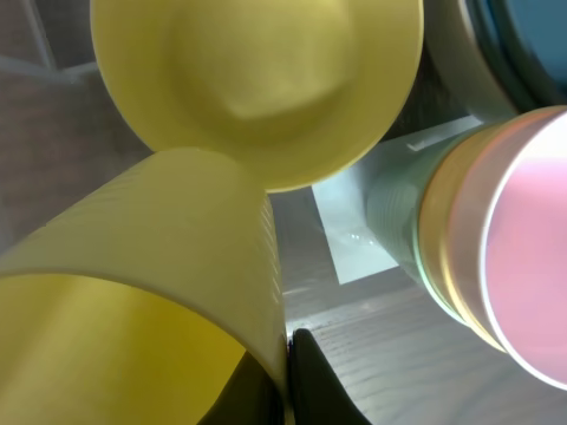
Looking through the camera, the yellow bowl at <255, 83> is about 18.7 cm away.
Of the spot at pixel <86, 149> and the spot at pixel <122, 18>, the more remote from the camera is the spot at pixel <86, 149>.
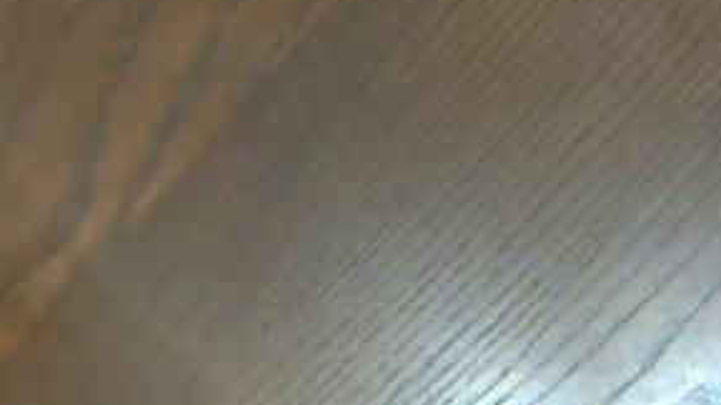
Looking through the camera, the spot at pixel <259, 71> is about 26.9 cm away.
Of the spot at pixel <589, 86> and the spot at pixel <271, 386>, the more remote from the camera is the spot at pixel <271, 386>.
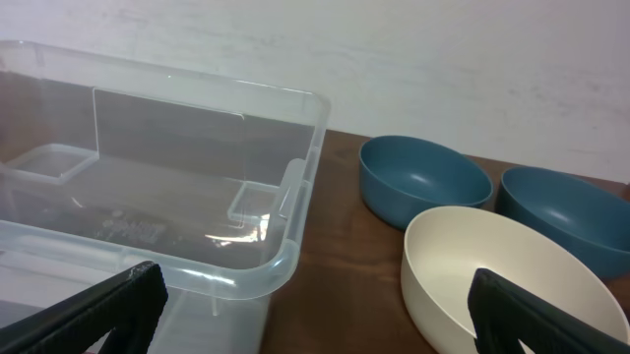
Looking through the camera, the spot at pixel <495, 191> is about 51.0 cm away.
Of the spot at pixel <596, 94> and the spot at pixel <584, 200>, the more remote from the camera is the spot at pixel <596, 94>.
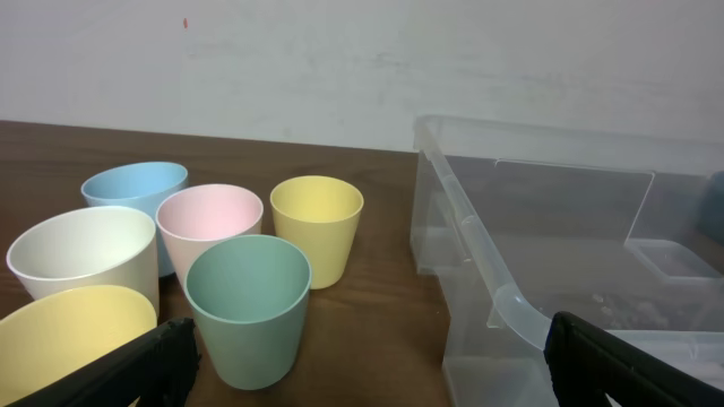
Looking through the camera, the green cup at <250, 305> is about 27.8 cm away.
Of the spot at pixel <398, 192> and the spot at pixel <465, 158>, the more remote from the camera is the spot at pixel <398, 192>.
